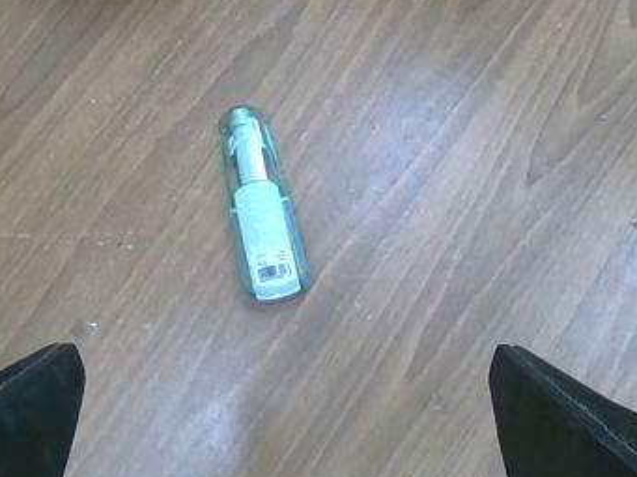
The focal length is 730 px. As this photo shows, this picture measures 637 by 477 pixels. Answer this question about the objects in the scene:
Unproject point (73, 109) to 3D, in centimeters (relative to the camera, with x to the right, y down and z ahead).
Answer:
(-11.0, -5.8, 33.0)

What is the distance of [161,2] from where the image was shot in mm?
341

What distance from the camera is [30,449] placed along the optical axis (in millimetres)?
123

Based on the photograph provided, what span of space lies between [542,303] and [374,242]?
75 mm

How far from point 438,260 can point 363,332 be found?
4.4 centimetres

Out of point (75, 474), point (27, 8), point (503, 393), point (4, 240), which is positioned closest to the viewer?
point (503, 393)

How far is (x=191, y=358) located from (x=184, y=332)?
12 mm

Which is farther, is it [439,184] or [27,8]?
[27,8]

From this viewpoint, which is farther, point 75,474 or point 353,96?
point 353,96

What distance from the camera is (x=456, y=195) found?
0.319 meters

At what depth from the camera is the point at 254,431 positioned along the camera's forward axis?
0.976ft

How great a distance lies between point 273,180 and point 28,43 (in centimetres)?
13.4

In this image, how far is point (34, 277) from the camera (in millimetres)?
313

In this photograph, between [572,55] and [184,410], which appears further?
[572,55]

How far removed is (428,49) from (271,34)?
0.234 ft

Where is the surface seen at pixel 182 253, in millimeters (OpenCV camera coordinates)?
(-59, 7, 315)

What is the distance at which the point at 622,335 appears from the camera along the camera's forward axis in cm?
30.4

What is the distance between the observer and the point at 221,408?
30.0cm

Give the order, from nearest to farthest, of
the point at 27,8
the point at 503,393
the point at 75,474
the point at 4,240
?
the point at 503,393 < the point at 75,474 < the point at 4,240 < the point at 27,8

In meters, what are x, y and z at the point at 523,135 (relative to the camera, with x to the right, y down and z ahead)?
(0.090, -0.045, 0.324)

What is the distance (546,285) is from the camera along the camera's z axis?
309mm

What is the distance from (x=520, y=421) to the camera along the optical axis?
0.129 meters

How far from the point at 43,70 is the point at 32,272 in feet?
0.306
